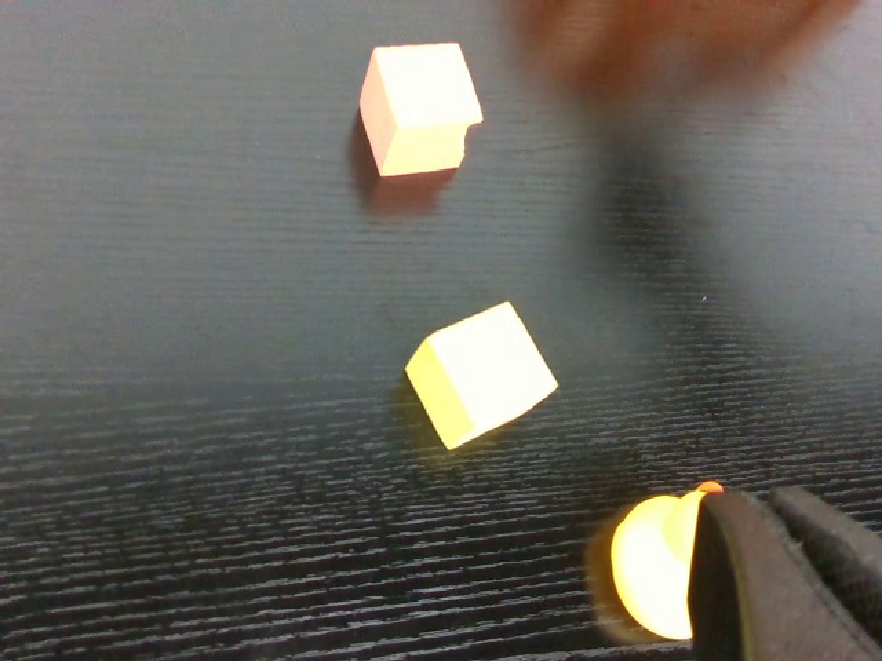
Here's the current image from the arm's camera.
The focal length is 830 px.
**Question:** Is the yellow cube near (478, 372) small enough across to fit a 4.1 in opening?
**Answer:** yes

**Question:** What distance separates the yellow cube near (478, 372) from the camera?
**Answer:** about 29.5 cm

